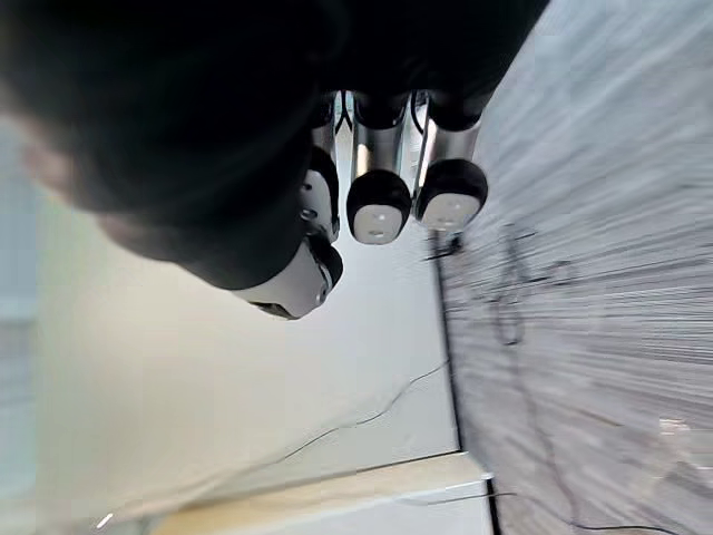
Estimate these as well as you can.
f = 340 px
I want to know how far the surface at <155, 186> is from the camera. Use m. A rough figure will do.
0.06 m
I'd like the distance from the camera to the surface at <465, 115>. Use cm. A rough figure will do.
9 cm
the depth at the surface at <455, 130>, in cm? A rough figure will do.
9 cm
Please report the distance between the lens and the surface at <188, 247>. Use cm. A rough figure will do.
7 cm
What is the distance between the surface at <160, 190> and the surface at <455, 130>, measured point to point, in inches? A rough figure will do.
3 in
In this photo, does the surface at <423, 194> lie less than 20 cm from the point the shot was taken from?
yes
